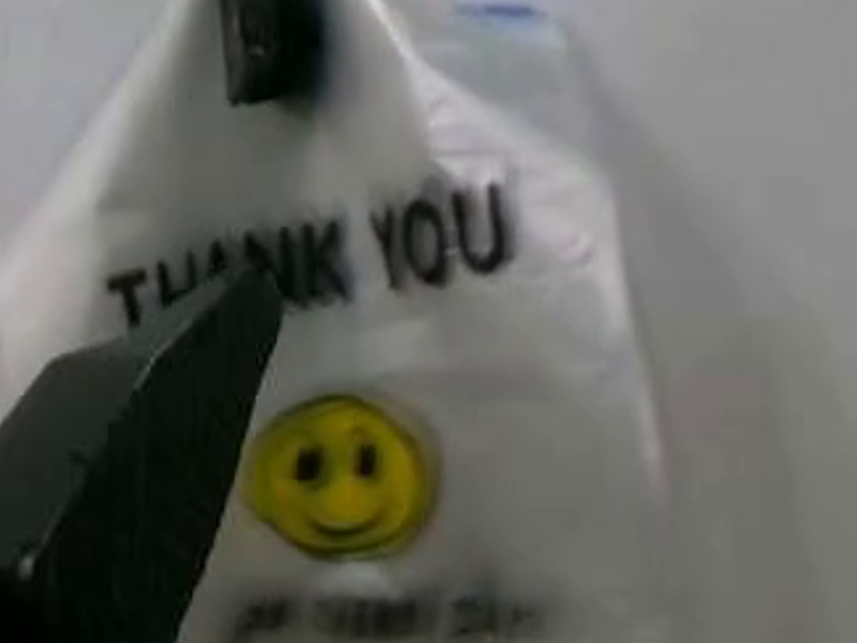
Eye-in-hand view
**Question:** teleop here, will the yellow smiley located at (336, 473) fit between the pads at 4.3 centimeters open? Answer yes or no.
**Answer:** No

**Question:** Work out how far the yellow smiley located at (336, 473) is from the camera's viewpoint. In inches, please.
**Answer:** 17.3 inches from the camera.

